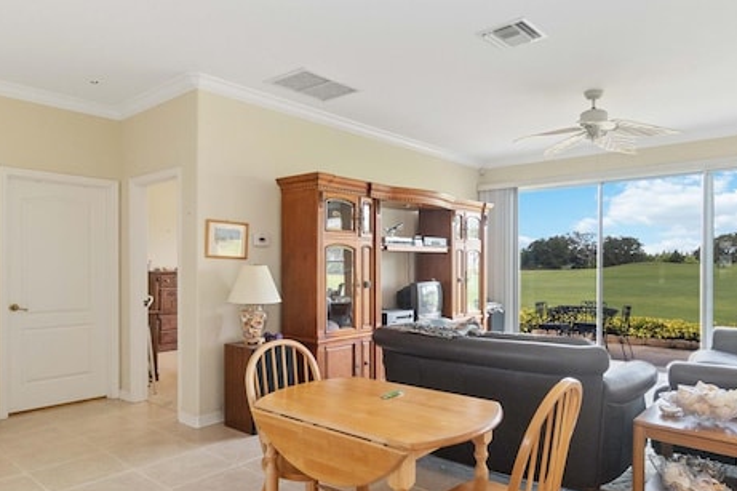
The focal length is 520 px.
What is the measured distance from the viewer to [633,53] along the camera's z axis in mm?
3396

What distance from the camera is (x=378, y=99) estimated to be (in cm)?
448

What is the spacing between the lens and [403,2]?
110 inches

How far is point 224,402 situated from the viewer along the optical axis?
4075 millimetres

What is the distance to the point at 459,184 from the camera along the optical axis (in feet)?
22.3

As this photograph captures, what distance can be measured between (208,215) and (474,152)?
3.67 metres

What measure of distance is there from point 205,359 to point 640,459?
2966mm

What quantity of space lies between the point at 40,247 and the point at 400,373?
127 inches

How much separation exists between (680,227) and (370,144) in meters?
3.49

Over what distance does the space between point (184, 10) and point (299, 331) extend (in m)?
2.41

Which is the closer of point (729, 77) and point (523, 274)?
point (729, 77)

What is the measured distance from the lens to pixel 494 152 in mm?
6476

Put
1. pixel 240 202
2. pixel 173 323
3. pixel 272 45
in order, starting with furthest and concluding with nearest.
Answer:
pixel 173 323 → pixel 240 202 → pixel 272 45

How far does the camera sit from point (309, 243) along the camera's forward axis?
4241 mm

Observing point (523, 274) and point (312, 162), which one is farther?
point (523, 274)

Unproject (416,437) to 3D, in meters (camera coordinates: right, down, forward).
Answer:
(0.16, 0.62, 1.67)

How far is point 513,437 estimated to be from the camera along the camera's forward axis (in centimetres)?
271

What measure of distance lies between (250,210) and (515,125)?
9.00 feet

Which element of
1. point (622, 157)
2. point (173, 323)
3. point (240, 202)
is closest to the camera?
point (240, 202)

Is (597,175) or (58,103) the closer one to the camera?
(58,103)

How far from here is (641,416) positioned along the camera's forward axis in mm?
2511

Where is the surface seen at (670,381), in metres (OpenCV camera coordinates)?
(1.81, 0.81, 3.04)

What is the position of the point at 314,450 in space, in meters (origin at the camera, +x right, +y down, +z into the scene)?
(-0.19, 0.72, 1.84)
